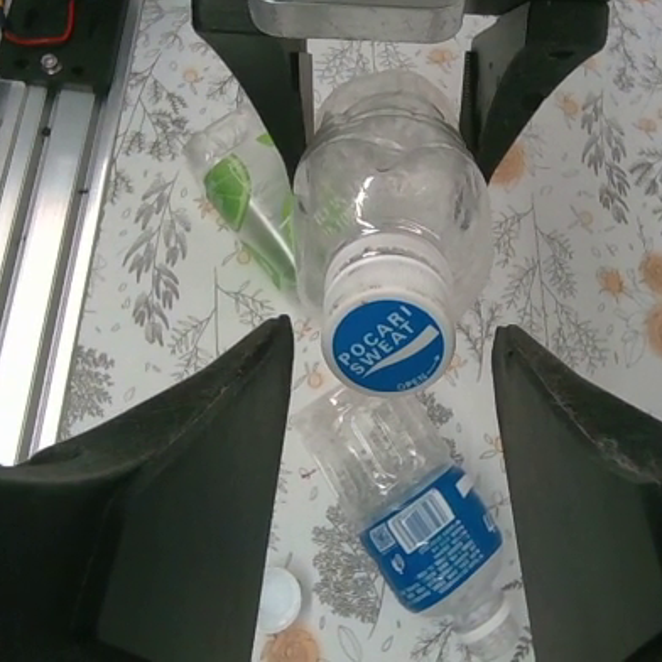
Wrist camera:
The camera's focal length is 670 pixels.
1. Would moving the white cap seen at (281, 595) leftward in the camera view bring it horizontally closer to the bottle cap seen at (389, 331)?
No.
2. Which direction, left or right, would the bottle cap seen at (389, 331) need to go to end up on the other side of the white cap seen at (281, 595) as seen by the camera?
Left.
